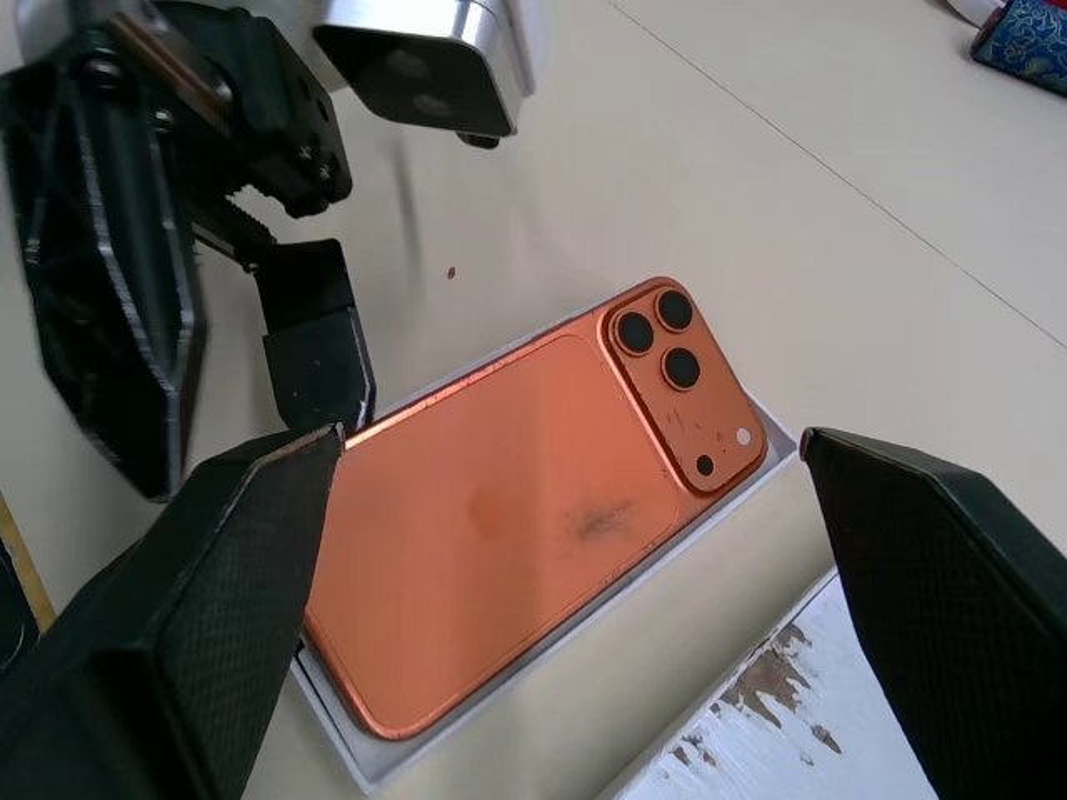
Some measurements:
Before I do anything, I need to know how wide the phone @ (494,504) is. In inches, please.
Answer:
3 inches
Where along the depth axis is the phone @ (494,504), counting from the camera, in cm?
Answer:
20 centimeters
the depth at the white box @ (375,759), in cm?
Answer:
18 centimeters
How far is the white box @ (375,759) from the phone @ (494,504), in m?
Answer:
0.08 meters
